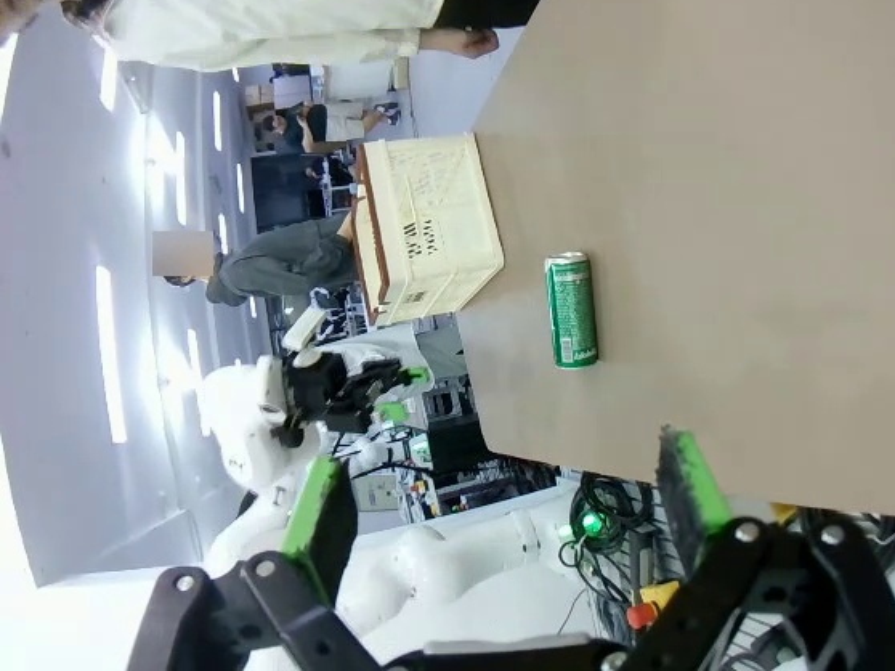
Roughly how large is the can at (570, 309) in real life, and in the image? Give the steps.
Physical span ≈ 13.7 cm
Edges: (566, 254), (576, 368)
Span in the image = sqrt((576 - 566)^2 + (368 - 254)^2) = 114 px
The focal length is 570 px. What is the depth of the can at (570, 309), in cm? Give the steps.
Depth = focal length * physical span / span in the image = 570 * 13.7 / 114 = 68.5 cm
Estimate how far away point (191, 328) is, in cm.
494.1
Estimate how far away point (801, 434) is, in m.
0.39
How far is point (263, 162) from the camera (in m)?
5.35
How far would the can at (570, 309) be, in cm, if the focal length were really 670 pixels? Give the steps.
Depth = focal length * physical span / span in the image = 670 * 13.7 / 114 = 80.5 cm
